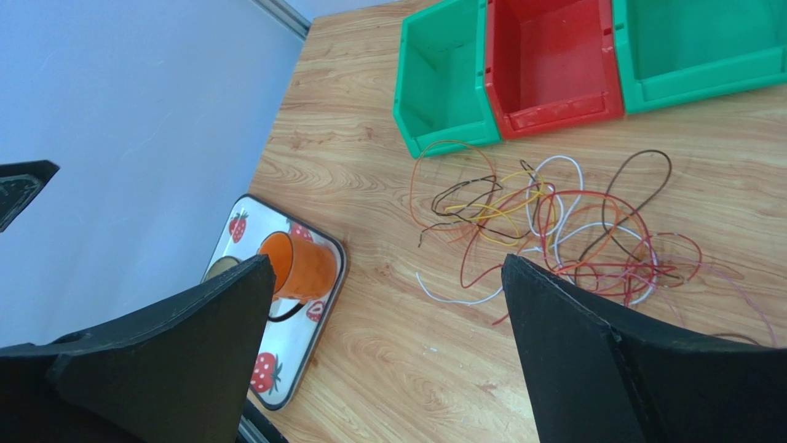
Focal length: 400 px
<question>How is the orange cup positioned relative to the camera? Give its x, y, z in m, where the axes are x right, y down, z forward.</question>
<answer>-0.115, 0.052, 0.529</answer>
